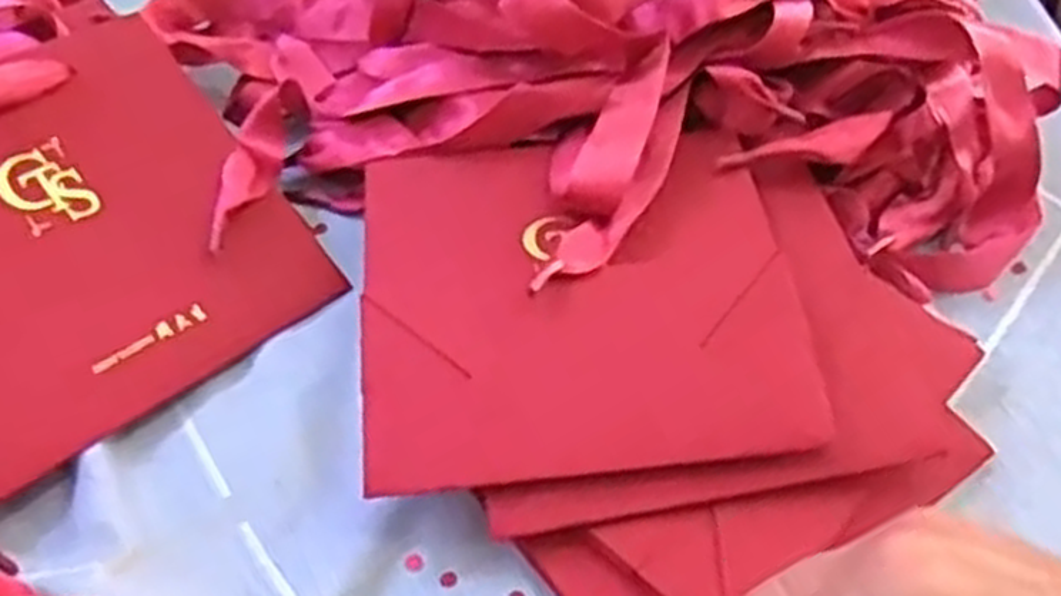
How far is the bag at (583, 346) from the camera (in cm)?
35.5
